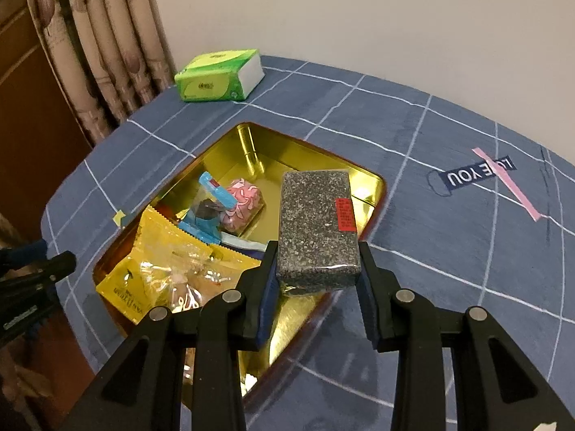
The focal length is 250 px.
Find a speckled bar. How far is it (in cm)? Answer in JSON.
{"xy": [317, 256], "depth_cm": 10.2}
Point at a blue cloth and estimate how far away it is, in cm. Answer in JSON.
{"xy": [466, 246], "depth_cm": 21.3}
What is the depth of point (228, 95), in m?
0.376
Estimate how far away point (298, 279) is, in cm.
10.0
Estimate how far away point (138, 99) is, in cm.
70.2
